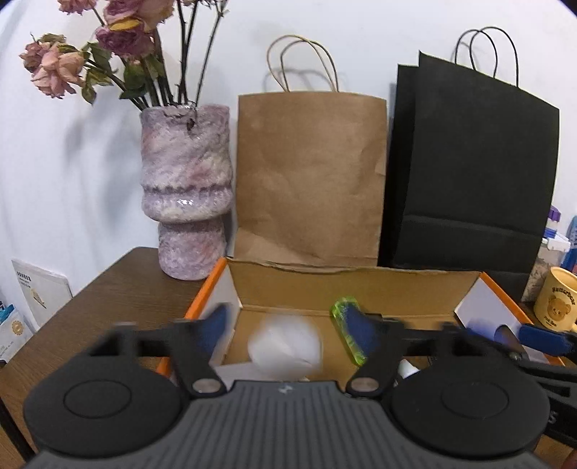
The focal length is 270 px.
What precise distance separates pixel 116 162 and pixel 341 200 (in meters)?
0.426

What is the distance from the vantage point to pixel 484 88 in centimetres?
22.3

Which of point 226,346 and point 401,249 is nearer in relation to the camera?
point 226,346

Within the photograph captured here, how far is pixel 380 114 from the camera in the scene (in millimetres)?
308

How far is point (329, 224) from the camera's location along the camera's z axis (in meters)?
0.349

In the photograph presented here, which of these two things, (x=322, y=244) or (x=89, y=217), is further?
(x=89, y=217)

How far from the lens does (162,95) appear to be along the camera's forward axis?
0.857ft

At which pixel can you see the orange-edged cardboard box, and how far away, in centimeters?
[343, 276], 29.5 centimeters

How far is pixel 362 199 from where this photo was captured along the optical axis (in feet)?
1.100

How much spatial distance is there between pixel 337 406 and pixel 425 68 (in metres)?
0.330

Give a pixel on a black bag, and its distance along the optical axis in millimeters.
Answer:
[469,172], 264 millimeters

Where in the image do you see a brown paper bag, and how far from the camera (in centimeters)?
(309, 172), 33.7 centimeters

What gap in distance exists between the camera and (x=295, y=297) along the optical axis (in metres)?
0.310

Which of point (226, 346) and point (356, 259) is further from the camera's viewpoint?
point (356, 259)

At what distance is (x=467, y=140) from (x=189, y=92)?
40.9 centimetres

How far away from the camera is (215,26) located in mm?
203

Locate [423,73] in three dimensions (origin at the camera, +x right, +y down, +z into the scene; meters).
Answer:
(0.156, -0.192, 0.234)

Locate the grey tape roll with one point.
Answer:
(285, 346)

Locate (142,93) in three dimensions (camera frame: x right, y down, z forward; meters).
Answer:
(-0.184, -0.187, 0.268)

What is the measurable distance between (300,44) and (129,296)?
1.444 feet

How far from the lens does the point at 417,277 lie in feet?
0.953
